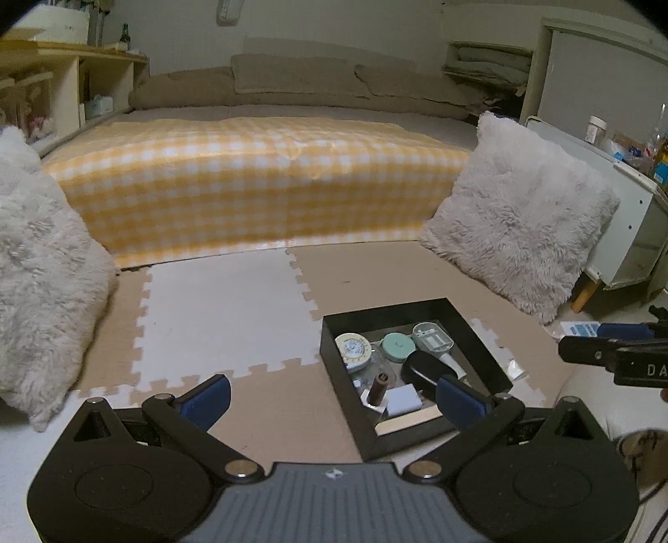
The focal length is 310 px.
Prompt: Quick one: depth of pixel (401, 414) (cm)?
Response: Looks like 36.3 cm.

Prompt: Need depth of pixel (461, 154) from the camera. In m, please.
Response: 0.626 m.

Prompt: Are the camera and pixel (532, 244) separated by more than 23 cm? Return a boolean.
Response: true

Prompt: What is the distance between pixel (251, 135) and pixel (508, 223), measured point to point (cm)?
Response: The distance is about 52.4 cm.

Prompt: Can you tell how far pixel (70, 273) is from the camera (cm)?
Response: Approximately 33.3 cm.

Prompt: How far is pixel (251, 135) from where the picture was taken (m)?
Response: Roughly 0.502 m from the viewpoint.

